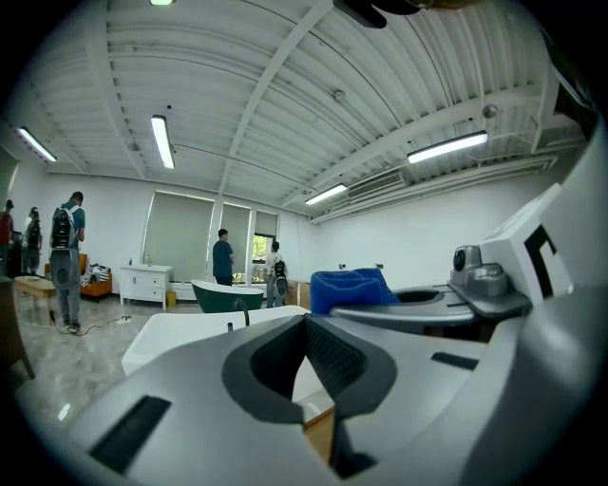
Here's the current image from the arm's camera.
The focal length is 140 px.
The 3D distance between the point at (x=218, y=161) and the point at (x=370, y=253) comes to 395.1 centimetres.
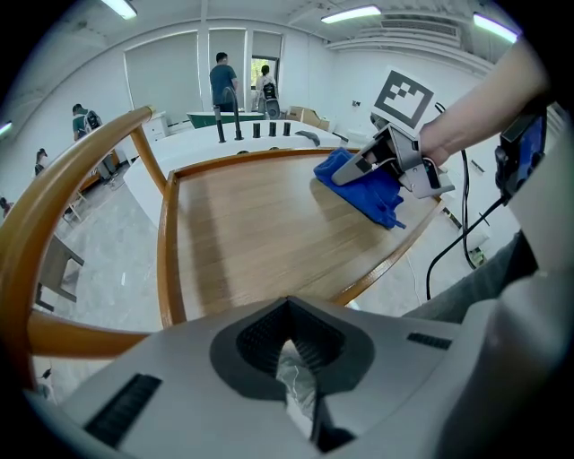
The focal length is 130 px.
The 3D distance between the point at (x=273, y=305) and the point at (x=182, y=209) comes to 18.5 centimetres.
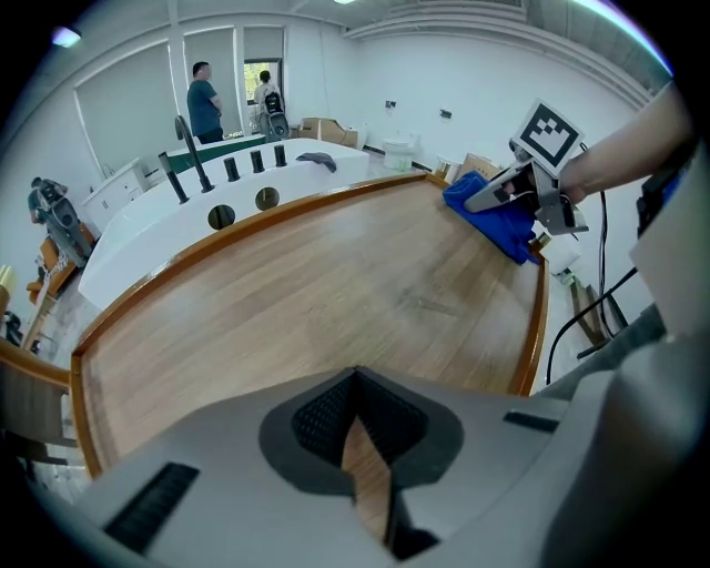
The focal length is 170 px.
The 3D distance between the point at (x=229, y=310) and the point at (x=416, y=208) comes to 26.3 centimetres.
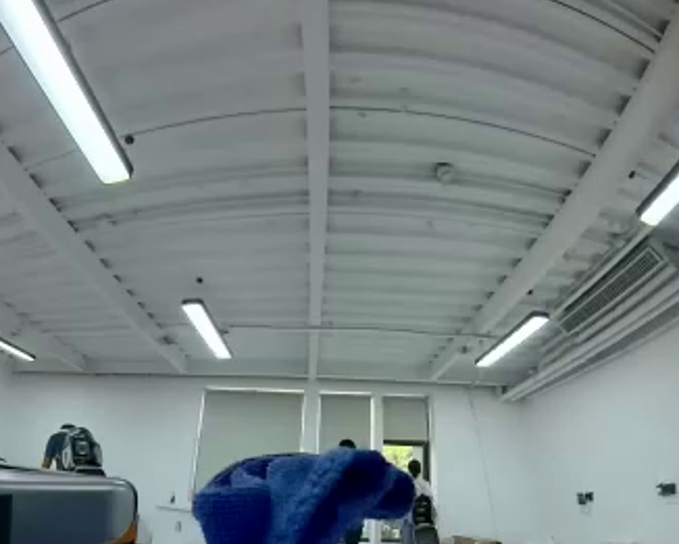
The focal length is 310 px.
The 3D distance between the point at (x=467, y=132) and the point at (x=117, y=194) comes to 222.0 centimetres.
